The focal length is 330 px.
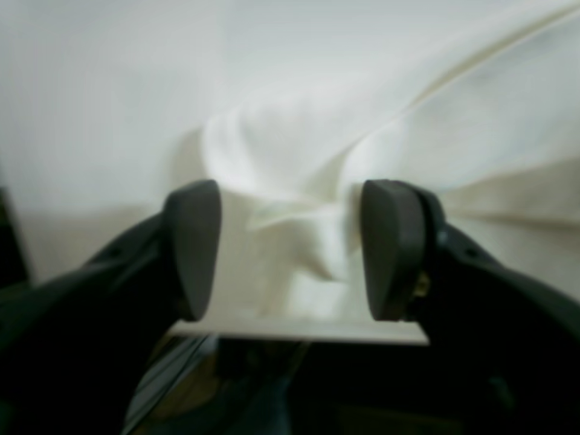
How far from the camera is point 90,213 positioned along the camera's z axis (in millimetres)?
243

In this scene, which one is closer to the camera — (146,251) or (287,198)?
(146,251)

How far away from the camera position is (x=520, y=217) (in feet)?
0.442

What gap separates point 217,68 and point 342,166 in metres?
0.089

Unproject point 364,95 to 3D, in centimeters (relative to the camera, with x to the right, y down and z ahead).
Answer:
(3.4, -5.6, 15.1)

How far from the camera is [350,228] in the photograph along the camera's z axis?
16.1cm

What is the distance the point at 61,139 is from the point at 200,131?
4.72 inches

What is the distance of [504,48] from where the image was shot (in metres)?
0.126

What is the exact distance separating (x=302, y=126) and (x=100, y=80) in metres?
0.147

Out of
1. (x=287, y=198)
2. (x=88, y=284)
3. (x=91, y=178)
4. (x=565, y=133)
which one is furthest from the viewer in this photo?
(x=91, y=178)

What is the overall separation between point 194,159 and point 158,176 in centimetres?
3.3

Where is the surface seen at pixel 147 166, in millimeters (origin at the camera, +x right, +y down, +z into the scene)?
(-93, -33, 218)

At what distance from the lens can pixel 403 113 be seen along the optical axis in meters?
0.146

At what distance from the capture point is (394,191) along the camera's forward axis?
0.087 m

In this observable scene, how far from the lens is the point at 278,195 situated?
0.177 meters

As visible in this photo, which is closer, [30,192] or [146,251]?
[146,251]

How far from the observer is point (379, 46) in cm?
14.4

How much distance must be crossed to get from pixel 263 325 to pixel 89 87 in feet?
0.636

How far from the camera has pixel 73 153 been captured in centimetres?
23.8

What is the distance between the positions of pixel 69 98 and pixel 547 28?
272 mm

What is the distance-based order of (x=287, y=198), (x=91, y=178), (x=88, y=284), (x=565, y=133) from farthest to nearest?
(x=91, y=178)
(x=287, y=198)
(x=565, y=133)
(x=88, y=284)

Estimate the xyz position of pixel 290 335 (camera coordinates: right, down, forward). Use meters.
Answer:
(0.000, 0.069, 0.191)

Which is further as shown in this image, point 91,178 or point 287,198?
point 91,178
